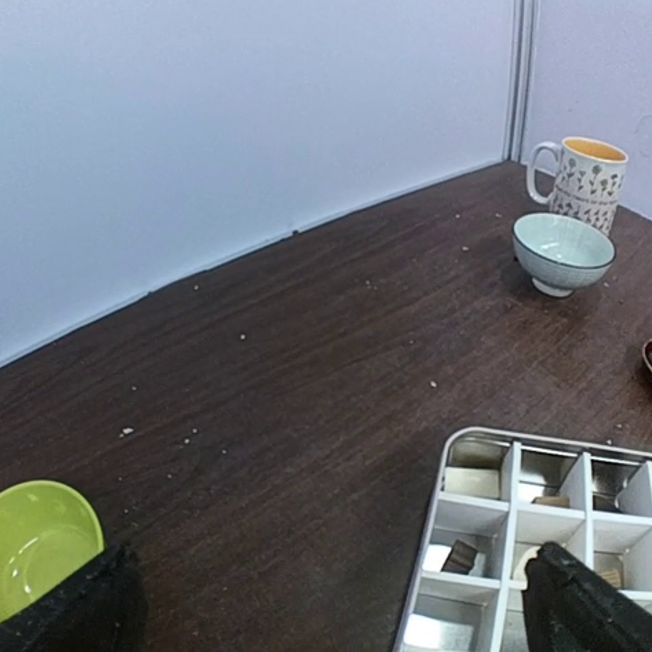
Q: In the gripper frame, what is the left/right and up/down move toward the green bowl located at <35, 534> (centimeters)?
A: 20.4 centimeters to the left, then 14.2 centimeters down.
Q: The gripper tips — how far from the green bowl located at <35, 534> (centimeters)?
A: 27.1 centimeters.
